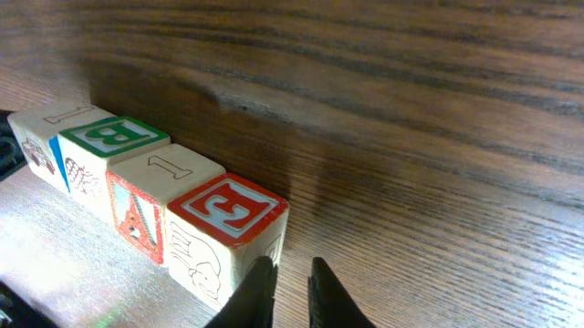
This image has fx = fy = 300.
am i right that the spot at pixel (560, 81) is further from camera than the spot at pixel (24, 180) Answer: no
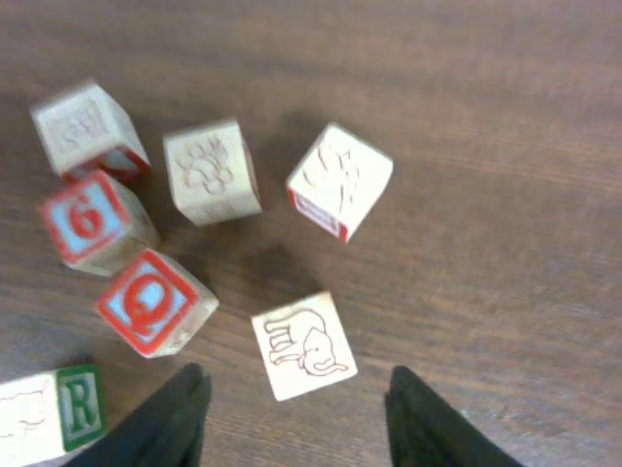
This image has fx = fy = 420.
am i right that the spot at pixel (355, 83) is further from camera than the spot at pixel (363, 344) Answer: yes
